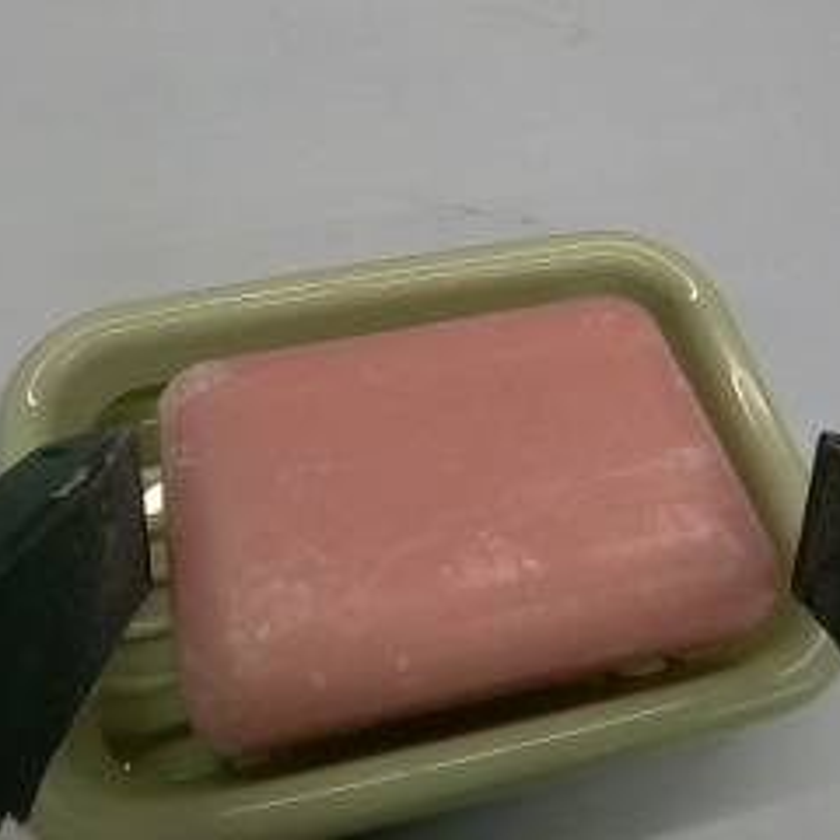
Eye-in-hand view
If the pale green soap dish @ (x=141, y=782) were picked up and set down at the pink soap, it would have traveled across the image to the right.
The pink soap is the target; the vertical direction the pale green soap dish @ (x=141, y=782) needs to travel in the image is up.
